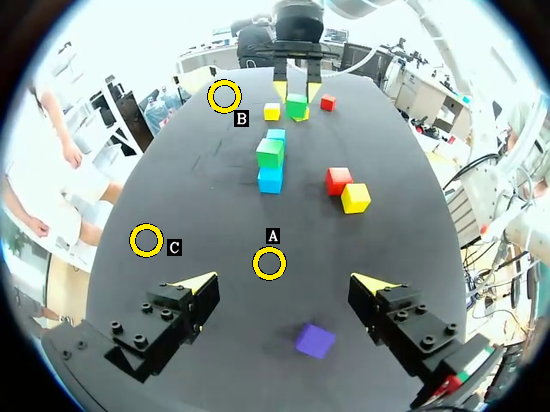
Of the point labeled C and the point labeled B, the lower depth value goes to the point labeled C.
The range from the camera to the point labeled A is 21cm.
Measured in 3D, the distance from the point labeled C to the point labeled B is 46cm.
